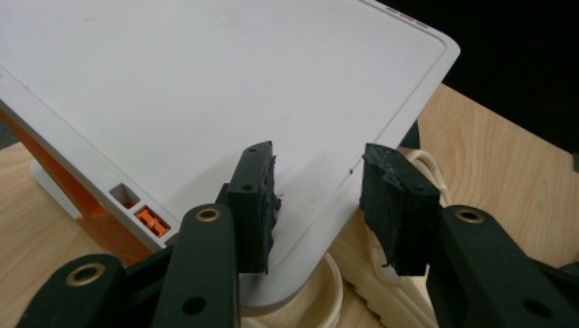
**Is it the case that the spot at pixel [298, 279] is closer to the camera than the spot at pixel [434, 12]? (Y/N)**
Y

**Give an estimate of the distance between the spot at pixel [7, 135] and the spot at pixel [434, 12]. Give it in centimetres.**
78.6

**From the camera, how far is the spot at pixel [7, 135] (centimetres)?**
30.5

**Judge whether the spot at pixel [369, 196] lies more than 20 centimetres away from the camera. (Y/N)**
N

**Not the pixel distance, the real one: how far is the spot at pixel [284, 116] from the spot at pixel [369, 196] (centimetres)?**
6.4

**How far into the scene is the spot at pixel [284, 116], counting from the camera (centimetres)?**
14.1

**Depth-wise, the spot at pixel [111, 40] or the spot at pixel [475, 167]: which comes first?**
spot at pixel [111, 40]

